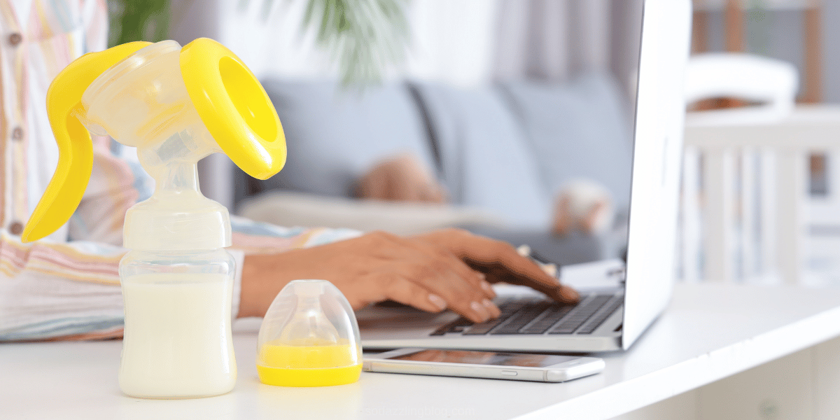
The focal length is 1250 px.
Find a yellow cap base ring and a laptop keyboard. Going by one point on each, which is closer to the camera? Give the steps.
Yellow cap base ring: pixel (309, 375), depth: about 63.7 cm
Laptop keyboard: pixel (542, 316), depth: about 80.6 cm
Compare the depths: 63.7 < 80.6
Closer to the camera: yellow cap base ring
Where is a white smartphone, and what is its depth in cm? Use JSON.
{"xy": [483, 364], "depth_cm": 66.1}
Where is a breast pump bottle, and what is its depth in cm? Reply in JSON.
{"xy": [176, 210], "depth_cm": 60.2}
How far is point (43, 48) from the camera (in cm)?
97.8
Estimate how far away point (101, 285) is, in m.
0.804
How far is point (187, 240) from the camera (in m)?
0.600
